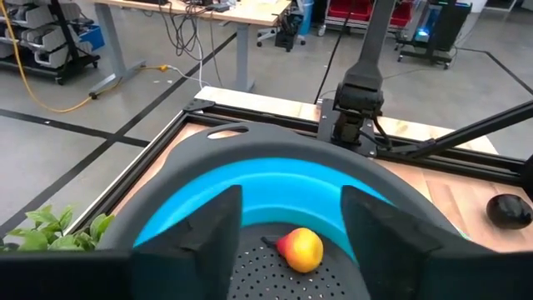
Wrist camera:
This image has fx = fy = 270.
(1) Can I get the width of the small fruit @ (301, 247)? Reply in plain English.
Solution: The width across the small fruit @ (301, 247) works out to 3.0cm.
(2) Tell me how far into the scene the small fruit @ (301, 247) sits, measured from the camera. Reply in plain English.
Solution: In this image, the depth of the small fruit @ (301, 247) is roughly 19.9cm.
